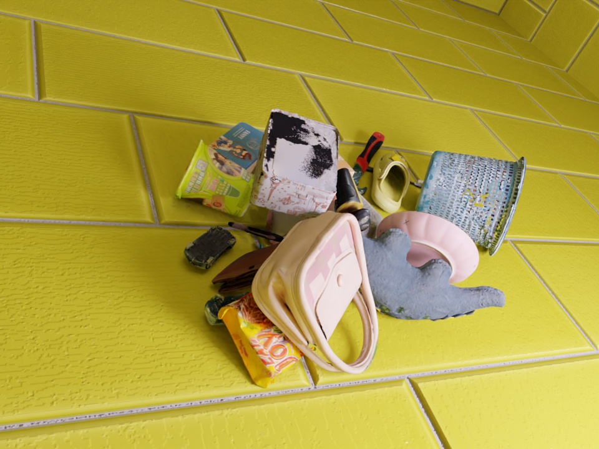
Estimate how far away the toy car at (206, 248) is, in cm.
92.6
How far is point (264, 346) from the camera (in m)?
0.79
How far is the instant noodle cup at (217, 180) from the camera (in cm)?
101.2
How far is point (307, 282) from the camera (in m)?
0.80
